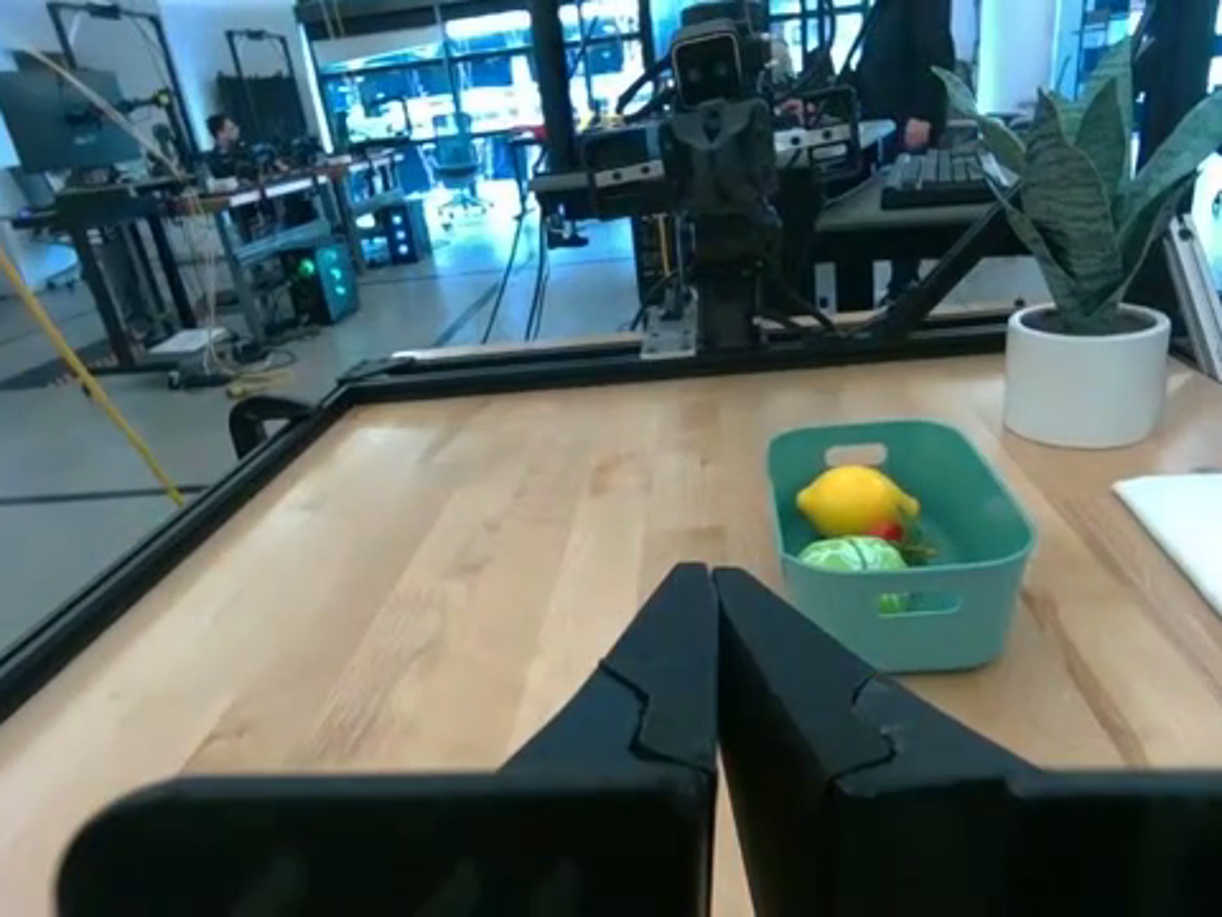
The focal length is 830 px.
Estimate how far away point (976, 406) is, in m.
0.617
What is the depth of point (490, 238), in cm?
486.8
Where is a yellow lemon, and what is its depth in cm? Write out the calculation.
Pixel: (854, 500)
Opposite edges: (798, 501), (915, 501)
Apparent size = 915 - 798 = 117 px
Real size ≈ 5.9 cm
Distance = focal length × real size / apparent size = 830 × 5.9 / 117 = 41.9 cm
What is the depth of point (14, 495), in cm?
294.9
